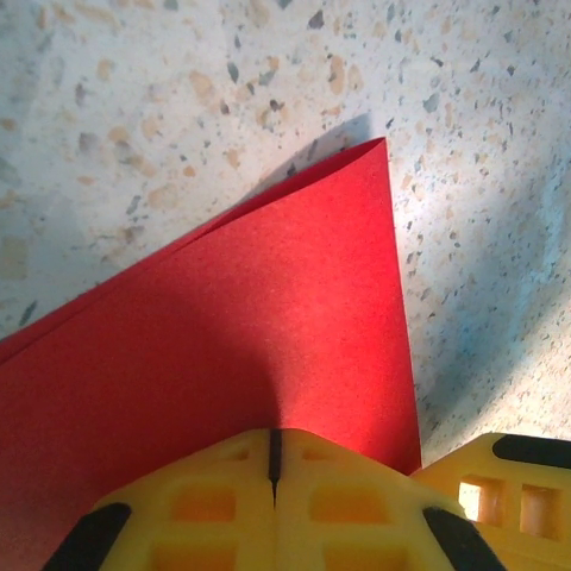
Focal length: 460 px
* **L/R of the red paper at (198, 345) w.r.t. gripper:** left
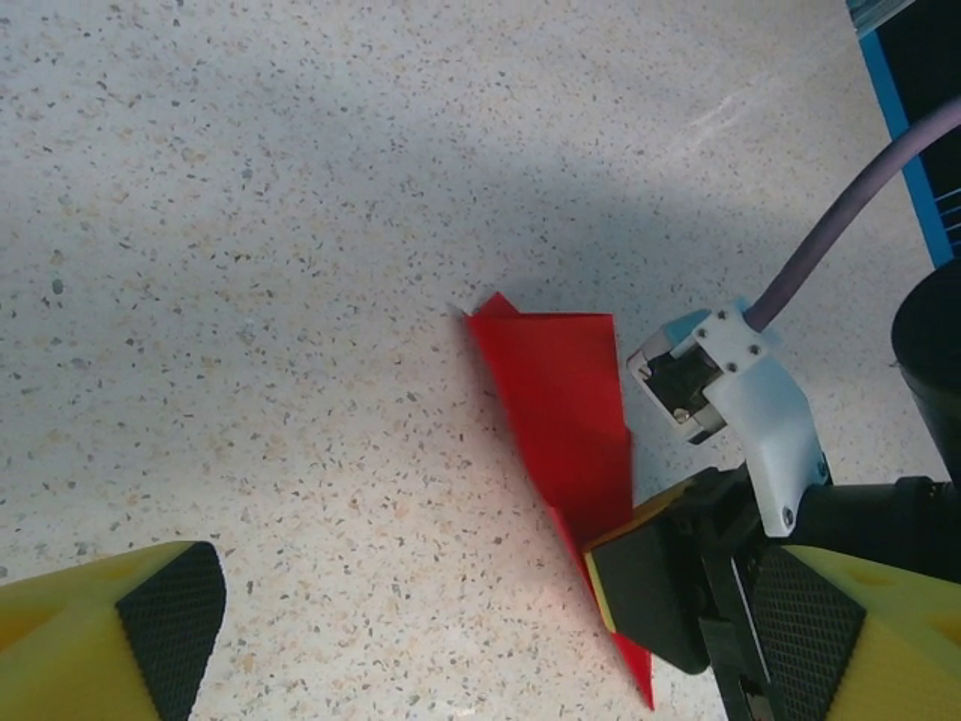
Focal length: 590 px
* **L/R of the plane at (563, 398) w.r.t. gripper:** right
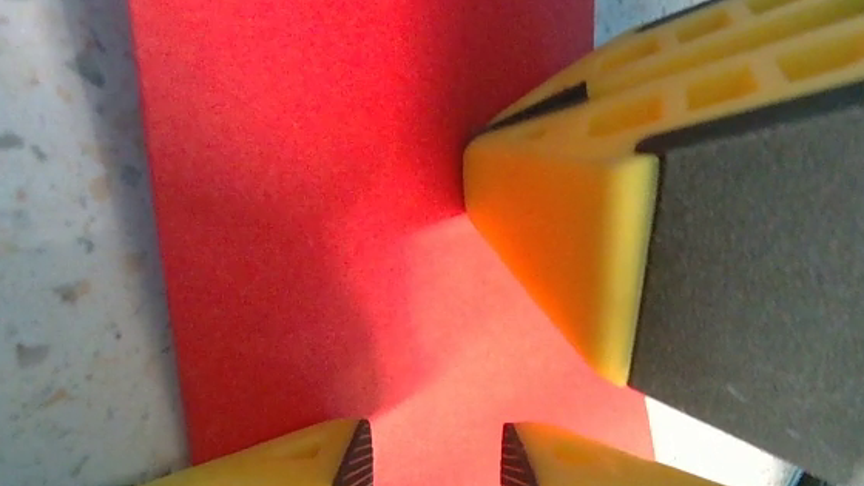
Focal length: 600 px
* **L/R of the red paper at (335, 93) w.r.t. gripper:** left
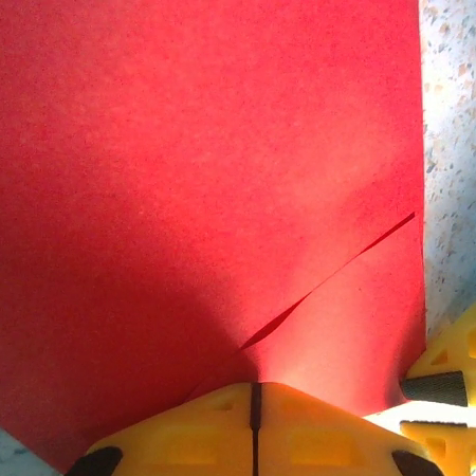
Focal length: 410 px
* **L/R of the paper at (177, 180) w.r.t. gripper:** left
